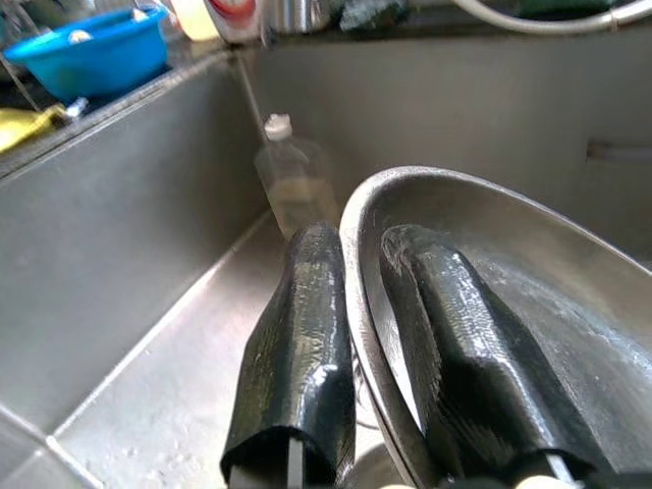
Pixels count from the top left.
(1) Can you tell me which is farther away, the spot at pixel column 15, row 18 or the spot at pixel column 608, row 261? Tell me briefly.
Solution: The spot at pixel column 15, row 18.
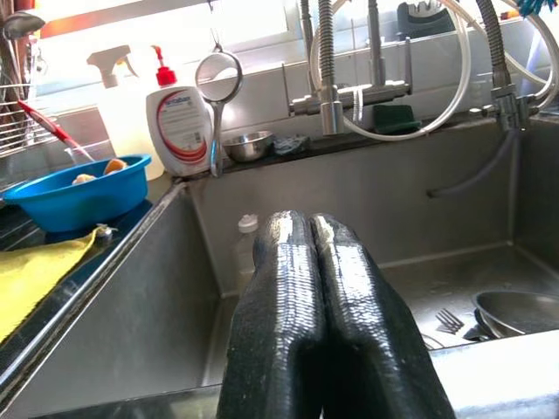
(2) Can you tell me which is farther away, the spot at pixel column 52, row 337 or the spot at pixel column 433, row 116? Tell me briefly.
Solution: The spot at pixel column 433, row 116.
